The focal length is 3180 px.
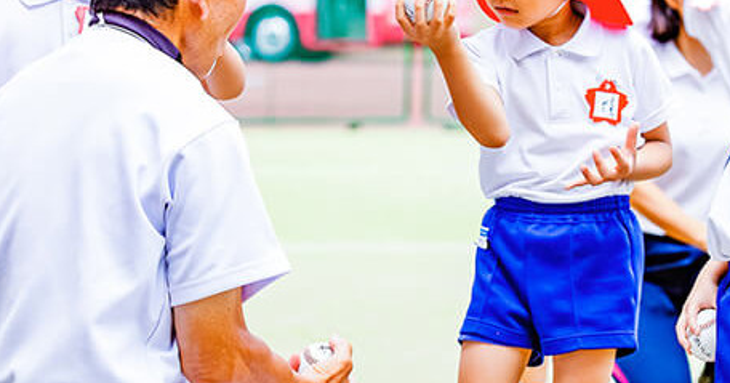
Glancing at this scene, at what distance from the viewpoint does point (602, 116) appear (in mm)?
8343

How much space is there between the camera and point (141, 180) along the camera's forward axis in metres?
5.08

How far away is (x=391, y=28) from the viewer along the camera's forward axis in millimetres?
40298

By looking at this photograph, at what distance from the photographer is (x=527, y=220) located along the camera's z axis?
8.27 metres

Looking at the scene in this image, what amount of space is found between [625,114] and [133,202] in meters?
3.55

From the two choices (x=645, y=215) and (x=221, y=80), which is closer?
(x=221, y=80)

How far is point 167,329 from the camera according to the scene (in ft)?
17.3

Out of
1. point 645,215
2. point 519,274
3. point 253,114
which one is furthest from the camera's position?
point 253,114

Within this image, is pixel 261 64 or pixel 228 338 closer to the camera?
pixel 228 338

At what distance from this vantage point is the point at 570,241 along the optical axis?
8.21 meters

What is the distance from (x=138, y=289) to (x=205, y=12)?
1.94 ft

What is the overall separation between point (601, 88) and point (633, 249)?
469 mm

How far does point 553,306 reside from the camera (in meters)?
8.19

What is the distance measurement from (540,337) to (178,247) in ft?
10.6

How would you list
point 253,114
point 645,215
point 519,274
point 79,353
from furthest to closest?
1. point 253,114
2. point 645,215
3. point 519,274
4. point 79,353

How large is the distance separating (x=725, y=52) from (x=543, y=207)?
3.08 meters

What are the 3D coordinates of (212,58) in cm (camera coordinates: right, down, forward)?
(-27, -24, 565)

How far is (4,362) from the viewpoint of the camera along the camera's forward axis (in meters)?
5.15

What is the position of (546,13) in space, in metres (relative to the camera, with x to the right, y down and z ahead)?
(0.47, -0.46, 8.18)

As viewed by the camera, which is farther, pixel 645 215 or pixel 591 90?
pixel 645 215

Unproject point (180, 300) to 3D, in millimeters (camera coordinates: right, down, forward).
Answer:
(-298, 176, 5147)

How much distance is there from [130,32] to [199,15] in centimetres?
18

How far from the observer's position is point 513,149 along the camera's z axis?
8.29m
